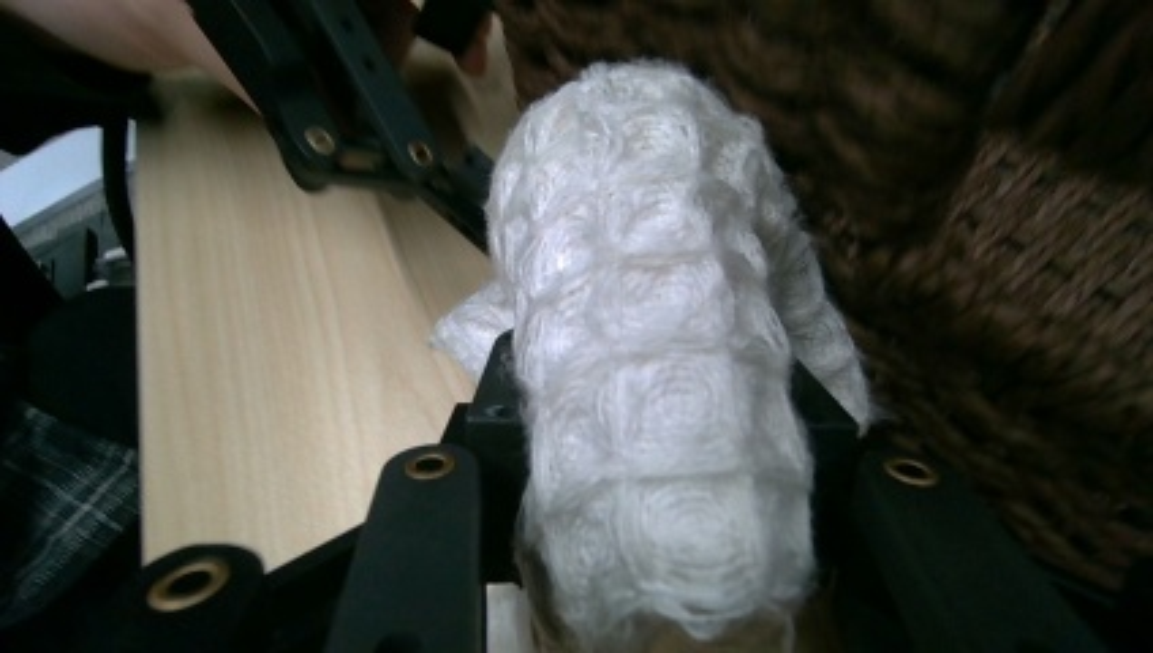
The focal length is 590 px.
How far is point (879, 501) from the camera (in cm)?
6.4
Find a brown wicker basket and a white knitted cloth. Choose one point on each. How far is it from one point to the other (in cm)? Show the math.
Brown wicker basket: pixel (955, 115), depth ~ 6.0 cm
White knitted cloth: pixel (659, 292), depth ~ 6.9 cm
Gap across the image ~ 3.4 cm
Depth gap = 6.9 - 6.0 = 0.9 cm
Distance = sqrt(gap across the image**2 + depth gap**2) = sqrt(3.4**2 + 0.9**2) = 3.5 cm
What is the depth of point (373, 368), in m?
0.165
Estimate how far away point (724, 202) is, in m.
0.074
